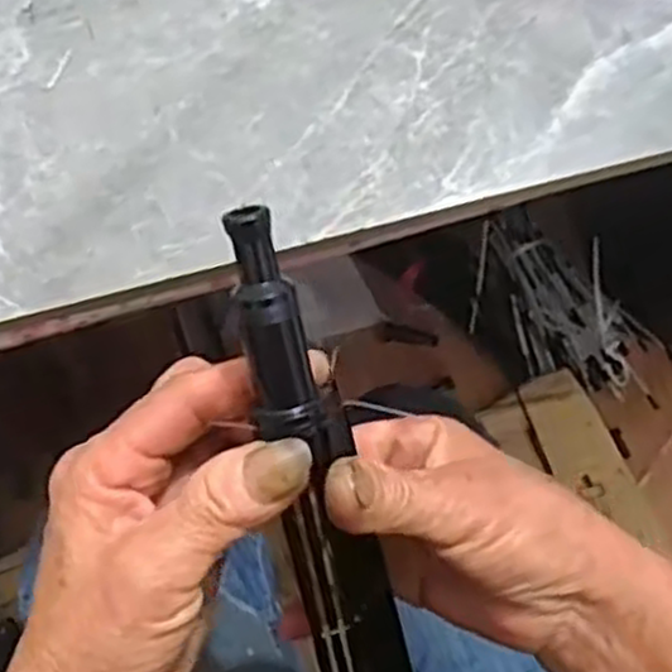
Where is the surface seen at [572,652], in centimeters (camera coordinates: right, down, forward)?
(8.2, 11.0, 31.2)

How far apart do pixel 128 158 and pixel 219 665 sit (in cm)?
28.2

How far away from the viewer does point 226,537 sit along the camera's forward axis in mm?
266

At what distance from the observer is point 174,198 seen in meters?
0.382

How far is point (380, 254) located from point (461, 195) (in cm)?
79.9

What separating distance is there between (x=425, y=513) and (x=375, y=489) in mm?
19

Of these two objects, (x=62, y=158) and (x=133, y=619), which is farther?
(x=62, y=158)

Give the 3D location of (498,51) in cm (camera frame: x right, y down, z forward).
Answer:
(6.8, -11.9, 41.2)

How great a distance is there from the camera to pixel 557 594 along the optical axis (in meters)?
0.304

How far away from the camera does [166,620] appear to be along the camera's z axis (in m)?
0.255

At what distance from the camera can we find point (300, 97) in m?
0.401

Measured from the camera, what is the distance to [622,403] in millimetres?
1167

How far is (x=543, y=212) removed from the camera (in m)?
1.186

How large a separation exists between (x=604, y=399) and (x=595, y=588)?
35.30 inches

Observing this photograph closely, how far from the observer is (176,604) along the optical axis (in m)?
0.256

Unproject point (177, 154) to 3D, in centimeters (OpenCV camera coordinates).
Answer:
(-6.6, -7.3, 38.9)

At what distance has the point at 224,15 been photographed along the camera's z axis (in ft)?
1.359

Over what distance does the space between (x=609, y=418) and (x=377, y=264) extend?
351 mm

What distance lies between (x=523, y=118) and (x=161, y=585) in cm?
25.3
